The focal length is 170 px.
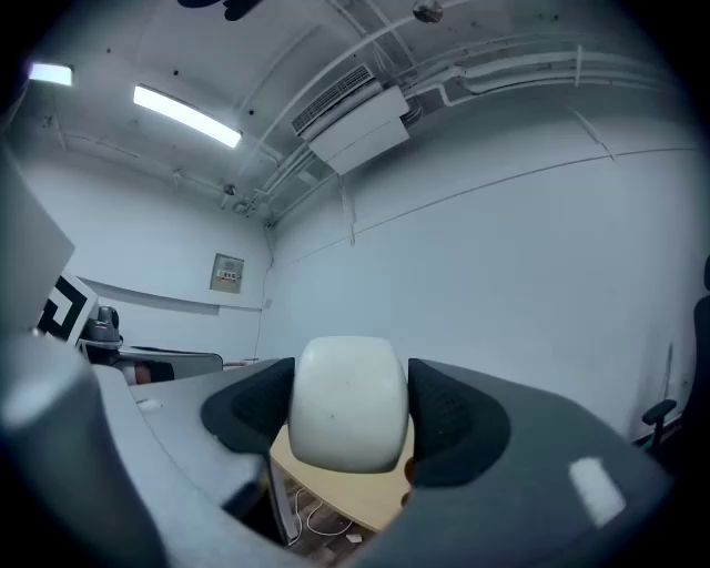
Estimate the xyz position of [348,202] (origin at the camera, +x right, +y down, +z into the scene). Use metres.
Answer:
(-0.060, -0.841, 1.701)

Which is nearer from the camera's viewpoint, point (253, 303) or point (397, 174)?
point (397, 174)

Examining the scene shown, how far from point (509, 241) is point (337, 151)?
5.124ft

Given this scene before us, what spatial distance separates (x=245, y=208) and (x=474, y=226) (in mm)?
2721

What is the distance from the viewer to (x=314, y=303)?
5.708 feet

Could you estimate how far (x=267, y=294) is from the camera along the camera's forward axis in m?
2.32

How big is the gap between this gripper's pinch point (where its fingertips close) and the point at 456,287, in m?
1.11

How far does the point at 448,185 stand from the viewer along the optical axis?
112.7cm

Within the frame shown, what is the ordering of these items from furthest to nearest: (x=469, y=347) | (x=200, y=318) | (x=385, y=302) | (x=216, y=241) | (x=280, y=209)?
(x=280, y=209) → (x=216, y=241) → (x=200, y=318) → (x=385, y=302) → (x=469, y=347)

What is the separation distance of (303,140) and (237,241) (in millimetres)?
1617

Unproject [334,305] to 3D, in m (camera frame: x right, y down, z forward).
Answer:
(-0.189, 0.235, 1.571)

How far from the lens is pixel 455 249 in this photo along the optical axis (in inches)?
40.89

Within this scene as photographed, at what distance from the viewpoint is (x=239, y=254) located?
2115 mm

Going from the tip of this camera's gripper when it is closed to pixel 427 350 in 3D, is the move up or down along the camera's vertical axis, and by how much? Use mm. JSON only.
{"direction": "down", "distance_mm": 408}

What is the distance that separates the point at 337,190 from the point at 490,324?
1.99 m

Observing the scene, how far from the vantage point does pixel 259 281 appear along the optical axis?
2299mm

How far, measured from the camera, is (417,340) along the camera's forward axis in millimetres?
1076

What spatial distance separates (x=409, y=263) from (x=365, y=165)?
132.0 cm

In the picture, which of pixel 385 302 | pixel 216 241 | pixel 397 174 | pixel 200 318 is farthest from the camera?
pixel 216 241

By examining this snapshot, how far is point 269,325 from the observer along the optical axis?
2.21m

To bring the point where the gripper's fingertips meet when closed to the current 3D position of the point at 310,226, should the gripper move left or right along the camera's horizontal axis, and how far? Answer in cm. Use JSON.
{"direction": "left", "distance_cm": 55.6}

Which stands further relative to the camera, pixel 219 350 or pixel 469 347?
pixel 219 350

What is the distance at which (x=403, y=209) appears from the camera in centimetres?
133.3

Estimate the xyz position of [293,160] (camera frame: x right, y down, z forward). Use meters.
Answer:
(-0.676, -1.339, 1.570)

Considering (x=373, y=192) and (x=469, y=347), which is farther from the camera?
(x=373, y=192)

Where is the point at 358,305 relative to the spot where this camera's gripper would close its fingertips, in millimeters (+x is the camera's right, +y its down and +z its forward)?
(44, 157, 1305)

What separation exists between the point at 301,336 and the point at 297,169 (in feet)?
6.30
